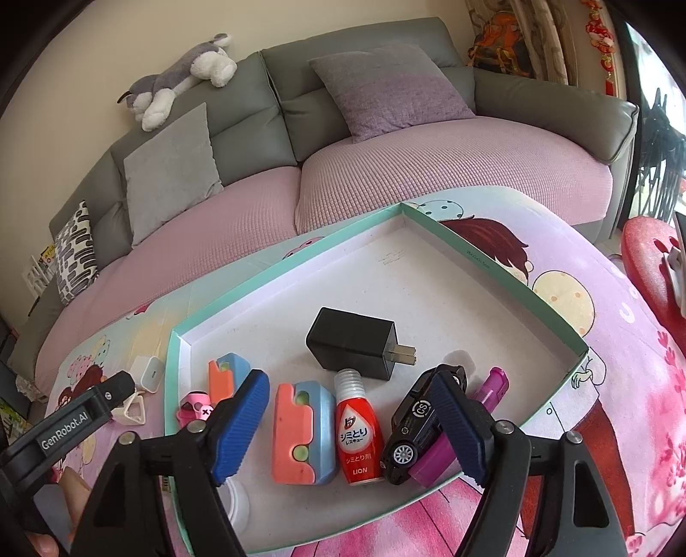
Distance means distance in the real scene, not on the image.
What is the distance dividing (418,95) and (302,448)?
0.84 metres

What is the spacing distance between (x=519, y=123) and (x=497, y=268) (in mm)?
715

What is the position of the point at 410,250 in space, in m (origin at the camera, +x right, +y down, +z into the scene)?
(0.062, -0.052, 0.252)

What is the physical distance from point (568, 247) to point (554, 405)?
6.53 inches

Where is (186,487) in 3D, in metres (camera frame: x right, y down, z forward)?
(-0.041, 0.047, 0.045)

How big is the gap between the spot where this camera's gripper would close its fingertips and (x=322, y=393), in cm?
4.2

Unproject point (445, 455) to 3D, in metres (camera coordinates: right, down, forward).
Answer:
(0.052, 0.081, 0.116)

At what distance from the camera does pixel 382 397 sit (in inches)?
6.52

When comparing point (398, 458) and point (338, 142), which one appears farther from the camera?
point (338, 142)

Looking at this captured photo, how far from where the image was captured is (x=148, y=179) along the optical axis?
2.033 ft

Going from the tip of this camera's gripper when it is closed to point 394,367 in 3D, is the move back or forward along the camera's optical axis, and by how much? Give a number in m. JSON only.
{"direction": "forward", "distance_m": 0.048}

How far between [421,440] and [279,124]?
0.97 meters

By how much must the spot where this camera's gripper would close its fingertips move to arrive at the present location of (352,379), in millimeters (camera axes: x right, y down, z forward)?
(2, 12, 33)

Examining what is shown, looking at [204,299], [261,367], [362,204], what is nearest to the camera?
[261,367]

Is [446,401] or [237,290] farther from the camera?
[237,290]

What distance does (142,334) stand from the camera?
307 mm

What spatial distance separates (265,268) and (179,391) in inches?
7.04

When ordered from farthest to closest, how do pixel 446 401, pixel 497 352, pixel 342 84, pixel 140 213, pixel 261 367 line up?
pixel 140 213, pixel 342 84, pixel 261 367, pixel 497 352, pixel 446 401

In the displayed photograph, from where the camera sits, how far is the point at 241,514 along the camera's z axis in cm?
12.6

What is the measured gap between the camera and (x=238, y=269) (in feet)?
1.11

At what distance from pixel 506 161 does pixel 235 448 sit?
0.55 meters

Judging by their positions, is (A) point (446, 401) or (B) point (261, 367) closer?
(A) point (446, 401)

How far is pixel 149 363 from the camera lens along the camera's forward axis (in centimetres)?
23.3

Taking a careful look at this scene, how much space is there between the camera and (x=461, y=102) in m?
0.59

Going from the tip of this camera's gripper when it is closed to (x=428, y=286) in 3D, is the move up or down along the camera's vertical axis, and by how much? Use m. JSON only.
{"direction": "up", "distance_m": 0.050}

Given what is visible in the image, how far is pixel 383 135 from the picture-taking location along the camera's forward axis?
1.990 ft

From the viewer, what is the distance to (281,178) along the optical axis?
67.3 cm
